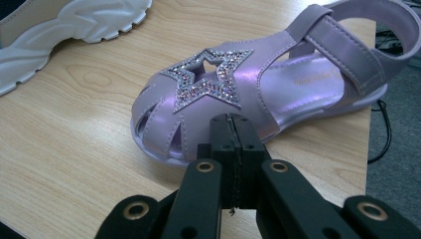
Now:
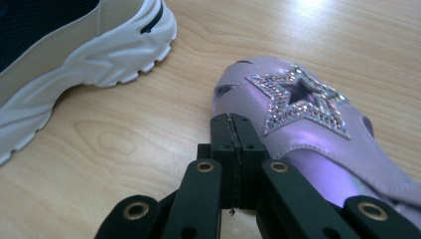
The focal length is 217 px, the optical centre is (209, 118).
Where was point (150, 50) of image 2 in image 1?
[128, 13]
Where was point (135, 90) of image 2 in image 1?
[116, 44]
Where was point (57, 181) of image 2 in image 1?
[49, 103]
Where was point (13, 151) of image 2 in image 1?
[18, 83]
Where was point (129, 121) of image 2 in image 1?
[109, 65]
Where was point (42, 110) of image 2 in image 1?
[41, 53]
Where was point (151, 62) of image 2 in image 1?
[129, 23]
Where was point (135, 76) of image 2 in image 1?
[116, 34]
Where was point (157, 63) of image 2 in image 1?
[135, 26]
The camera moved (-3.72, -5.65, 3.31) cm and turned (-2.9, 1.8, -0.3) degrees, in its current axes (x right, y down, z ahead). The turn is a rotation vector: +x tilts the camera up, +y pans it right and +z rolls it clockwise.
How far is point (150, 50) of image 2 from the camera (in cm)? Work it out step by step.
In image 1: (128, 13)
Lens distortion: small
Without the rotation = (128, 13) rotated by (2.9, -1.8, 0.3) degrees = (118, -3)
Disparity in y = -3 − 50 = -53 px
Pixels from centre = -3 − 118 = -121 px
Depth = (focal length × move down − pixels from centre × move ahead) / disparity = (217 × (-5.65) − (-121) × 3.31) / (-53) = (-1226.05 − (-400.51)) / (-53) = -825.54 / (-53) = 15.6 cm
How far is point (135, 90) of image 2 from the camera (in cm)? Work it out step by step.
In image 1: (116, 44)
Lens distortion: small
Without the rotation = (116, 44) rotated by (2.9, -1.8, 0.3) degrees = (106, 30)
Disparity in y = 30 − 90 = -60 px
Pixels from centre = 30 − 118 = -88 px
Depth = (focal length × move down − pixels from centre × move ahead) / disparity = (217 × (-5.65) − (-88) × 3.31) / (-60) = (-1226.05 − (-291.28)) / (-60) = -934.77 / (-60) = 15.6 cm
